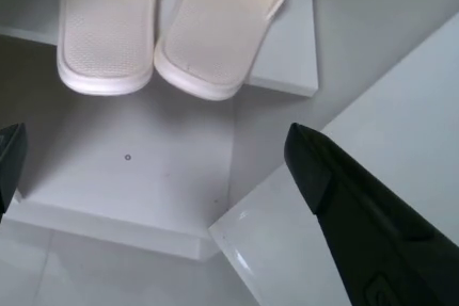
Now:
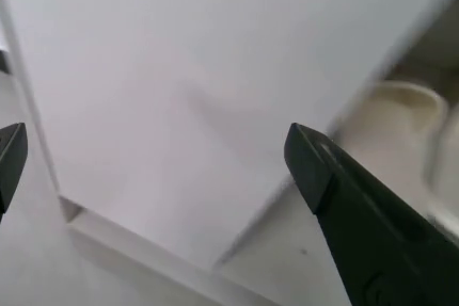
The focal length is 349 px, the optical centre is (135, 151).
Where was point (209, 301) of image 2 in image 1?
[63, 237]
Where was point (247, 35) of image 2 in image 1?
out of view
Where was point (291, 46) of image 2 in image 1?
out of view
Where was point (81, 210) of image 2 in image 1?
out of view
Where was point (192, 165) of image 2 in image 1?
out of view
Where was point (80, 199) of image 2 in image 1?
out of view
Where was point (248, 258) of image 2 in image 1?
[64, 181]
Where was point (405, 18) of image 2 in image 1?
out of view
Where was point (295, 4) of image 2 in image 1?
out of view
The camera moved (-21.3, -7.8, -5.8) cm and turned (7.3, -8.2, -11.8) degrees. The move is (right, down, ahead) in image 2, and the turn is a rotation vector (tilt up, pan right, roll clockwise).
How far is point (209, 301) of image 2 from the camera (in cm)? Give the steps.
Same point in image 1: (63, 237)
Lens distortion: small
With the camera's turn undone = (63, 237) rotated by (-7.3, 8.2, 11.8) degrees = (91, 271)
Shift in x = 91 - 209 = -118 px
Pixels from centre = 91 - 135 = -44 px
Depth = (focal length * move right - pixels from centre * move ahead) / shift = (349 * (-21.3) - (-44) * (-5.8)) / (-118) = (-7433.7 - 255.2) / (-118) = -7688.9 / (-118) = 65.2 cm
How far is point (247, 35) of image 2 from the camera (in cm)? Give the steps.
Same point in image 1: out of view, so can't triangulate
Estimated depth: about 21.2 cm
